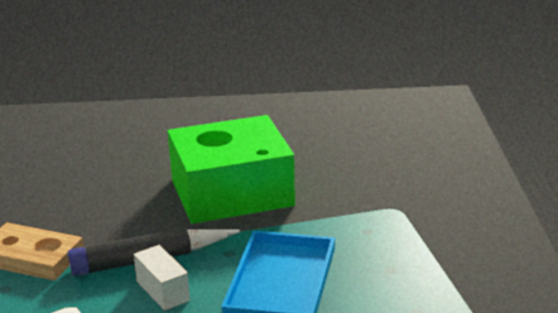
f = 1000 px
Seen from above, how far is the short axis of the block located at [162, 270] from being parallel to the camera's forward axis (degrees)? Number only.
57
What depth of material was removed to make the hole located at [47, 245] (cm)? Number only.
0.5
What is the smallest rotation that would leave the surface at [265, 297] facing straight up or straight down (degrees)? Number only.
0
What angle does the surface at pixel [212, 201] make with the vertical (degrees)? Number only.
0
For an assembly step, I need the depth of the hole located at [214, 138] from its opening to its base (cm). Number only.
0.9
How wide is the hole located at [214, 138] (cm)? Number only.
2.9
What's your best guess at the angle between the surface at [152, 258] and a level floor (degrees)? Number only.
0
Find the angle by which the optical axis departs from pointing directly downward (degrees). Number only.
62
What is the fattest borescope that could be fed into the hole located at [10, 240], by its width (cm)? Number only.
1.2
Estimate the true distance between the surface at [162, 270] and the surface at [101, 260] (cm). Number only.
5.5
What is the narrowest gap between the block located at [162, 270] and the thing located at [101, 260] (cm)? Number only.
1.0
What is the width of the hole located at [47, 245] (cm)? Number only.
1.9
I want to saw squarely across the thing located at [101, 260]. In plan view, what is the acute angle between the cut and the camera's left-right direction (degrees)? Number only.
73
